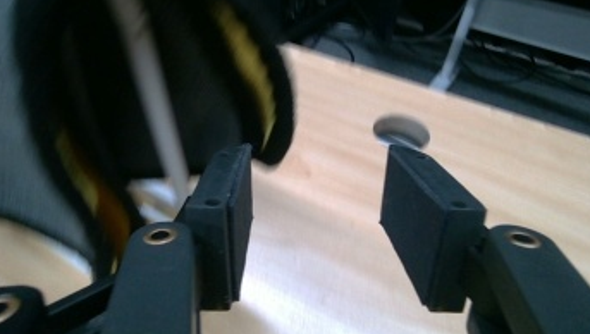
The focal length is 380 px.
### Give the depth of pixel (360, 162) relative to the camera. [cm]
Somewhere near 30.5 centimetres.

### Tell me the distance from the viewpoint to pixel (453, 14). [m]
It's 1.740 metres away.

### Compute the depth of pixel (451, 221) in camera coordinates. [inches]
Maybe 2.9 inches.

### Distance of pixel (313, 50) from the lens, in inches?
That's 68.9 inches.

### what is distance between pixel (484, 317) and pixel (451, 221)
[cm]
Roughly 1.8 centimetres in a straight line.

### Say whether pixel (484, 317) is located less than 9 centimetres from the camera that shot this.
yes

